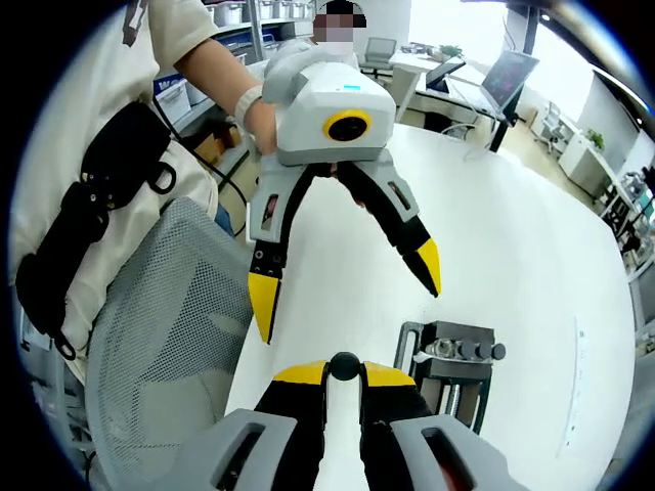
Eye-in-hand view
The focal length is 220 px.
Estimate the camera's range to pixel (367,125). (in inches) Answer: 4.2 inches
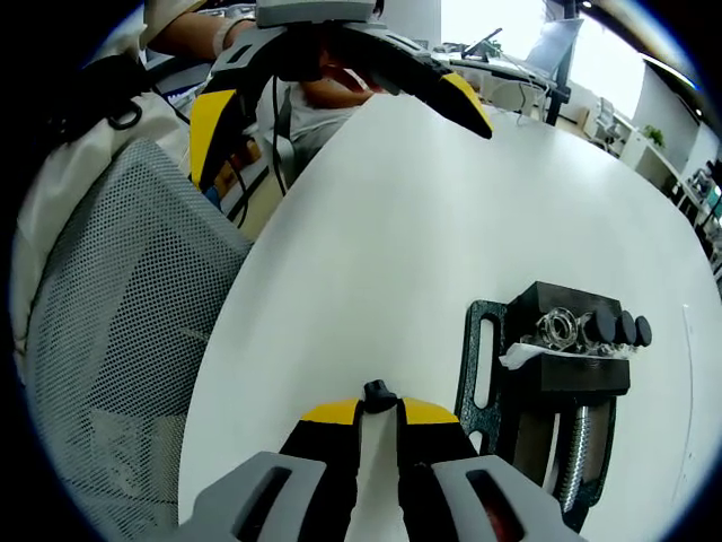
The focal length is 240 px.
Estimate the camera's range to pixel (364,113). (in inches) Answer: 13.6 inches
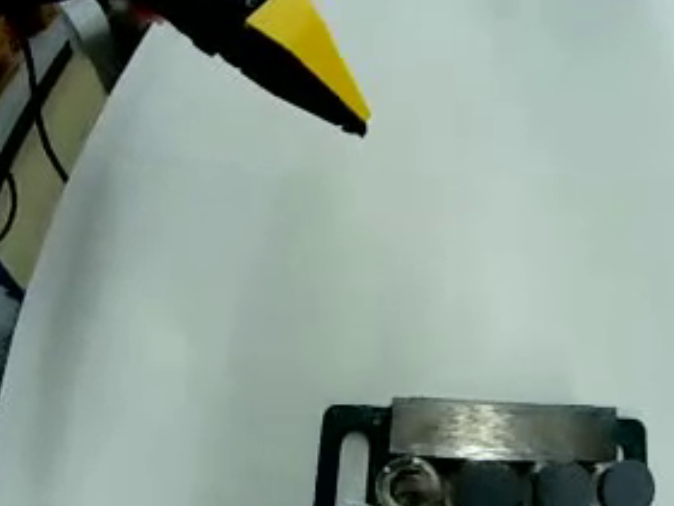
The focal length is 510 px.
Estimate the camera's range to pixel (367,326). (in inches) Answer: 8.8 inches
